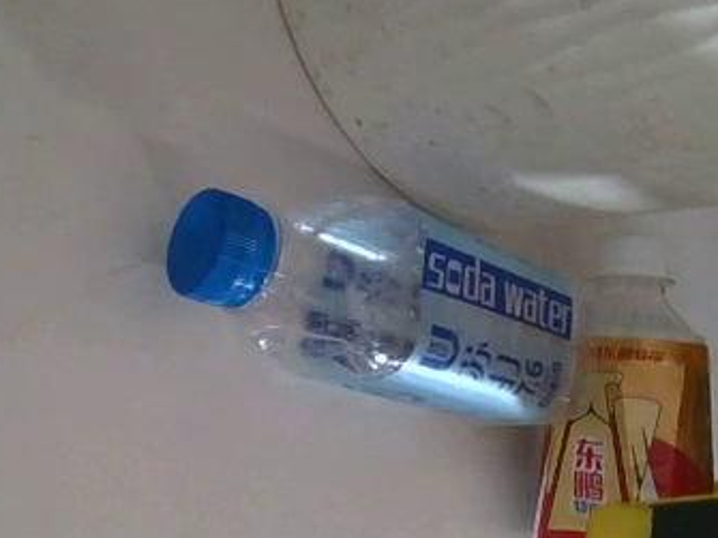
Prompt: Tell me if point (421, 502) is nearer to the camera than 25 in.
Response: yep

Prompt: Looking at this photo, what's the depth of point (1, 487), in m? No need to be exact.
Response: Roughly 0.21 m from the viewpoint.

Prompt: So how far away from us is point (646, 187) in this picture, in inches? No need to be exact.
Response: 11 in or so.

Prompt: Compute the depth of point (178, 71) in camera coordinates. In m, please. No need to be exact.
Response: 0.27 m, roughly.

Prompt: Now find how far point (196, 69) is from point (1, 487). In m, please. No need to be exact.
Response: The distance is about 0.14 m.

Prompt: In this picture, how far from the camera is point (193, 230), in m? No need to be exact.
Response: The camera is 0.24 m from point (193, 230).

